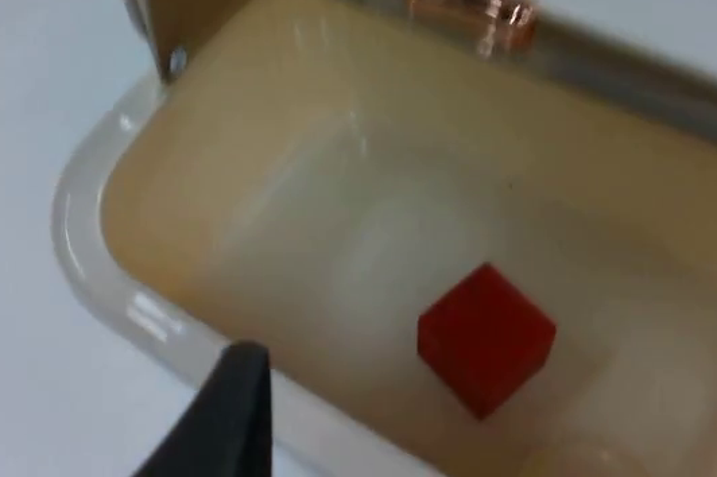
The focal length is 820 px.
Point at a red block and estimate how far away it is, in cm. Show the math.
Pixel: (485, 338)
Edges: (445, 295), (524, 381)
Size in the image = sqrt((524 - 445)**2 + (381 - 295)**2) = 117 px
Actual size ~ 5.9 cm
Depth = focal length * actual size / size in the image = 820 * 5.9 / 117 = 41.4 cm
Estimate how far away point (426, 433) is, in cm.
43.4
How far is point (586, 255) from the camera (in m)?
0.483
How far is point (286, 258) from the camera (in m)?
0.502
